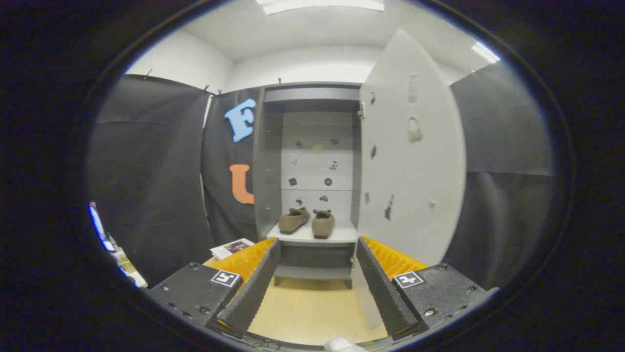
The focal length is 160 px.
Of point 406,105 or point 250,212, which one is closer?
point 406,105

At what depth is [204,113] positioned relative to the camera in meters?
0.933

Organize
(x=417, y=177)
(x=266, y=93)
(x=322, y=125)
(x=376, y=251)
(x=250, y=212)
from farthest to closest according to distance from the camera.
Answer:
(x=250, y=212) > (x=322, y=125) > (x=266, y=93) > (x=417, y=177) > (x=376, y=251)

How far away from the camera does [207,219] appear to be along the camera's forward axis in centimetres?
97.7

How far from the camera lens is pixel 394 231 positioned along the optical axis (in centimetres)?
24.2

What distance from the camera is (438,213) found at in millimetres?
136

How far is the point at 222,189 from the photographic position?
972 millimetres

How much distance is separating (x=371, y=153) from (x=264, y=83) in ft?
4.109

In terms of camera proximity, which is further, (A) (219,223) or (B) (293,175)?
(A) (219,223)

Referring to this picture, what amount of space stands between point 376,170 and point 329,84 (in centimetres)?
38.4

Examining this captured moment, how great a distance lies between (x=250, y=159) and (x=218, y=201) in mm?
427

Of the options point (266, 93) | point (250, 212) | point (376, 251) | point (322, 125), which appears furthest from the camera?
point (250, 212)

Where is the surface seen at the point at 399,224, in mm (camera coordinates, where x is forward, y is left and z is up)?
(228, -139, -89)

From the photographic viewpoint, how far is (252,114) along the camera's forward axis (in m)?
1.015

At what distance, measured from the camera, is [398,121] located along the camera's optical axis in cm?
23.4

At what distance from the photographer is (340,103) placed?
1.731 feet

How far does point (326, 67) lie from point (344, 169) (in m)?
1.124

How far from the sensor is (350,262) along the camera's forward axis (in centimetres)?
62.4

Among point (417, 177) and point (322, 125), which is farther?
point (322, 125)

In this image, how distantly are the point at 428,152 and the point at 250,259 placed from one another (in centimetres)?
23.1

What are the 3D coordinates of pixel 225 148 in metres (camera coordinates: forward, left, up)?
(1.003, 0.674, 0.247)

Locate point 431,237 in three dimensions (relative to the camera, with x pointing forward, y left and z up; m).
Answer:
(0.139, -0.139, -0.082)

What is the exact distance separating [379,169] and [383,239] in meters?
0.182
